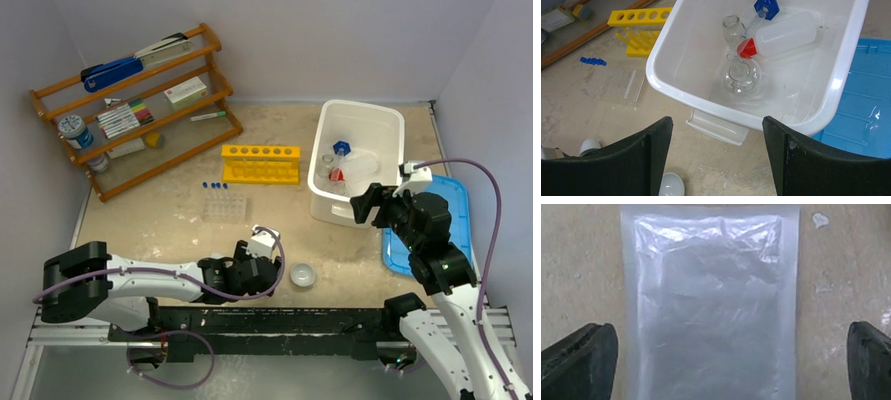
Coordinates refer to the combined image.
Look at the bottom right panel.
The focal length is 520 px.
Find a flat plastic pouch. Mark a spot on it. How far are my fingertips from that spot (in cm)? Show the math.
Where the fingertips would meet: pixel (730, 331), depth ≈ 14.8 cm
Flat plastic pouch: pixel (711, 303), depth ≈ 17.9 cm
Ahead = object depth - fingertip depth = 17.9 - 14.8 = 3.1 cm
Right of the fingertips ≈ -0.8 cm
Down from the fingertips ≈ -0.5 cm
Straight-line distance = sqrt(ahead^2 + right^2 + down^2) = sqrt(3.1^2 + (-0.8)^2 + (-0.5)^2) = 3.2 cm
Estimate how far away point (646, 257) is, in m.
0.175
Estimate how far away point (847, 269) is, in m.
0.184
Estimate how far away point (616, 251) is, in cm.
17.5
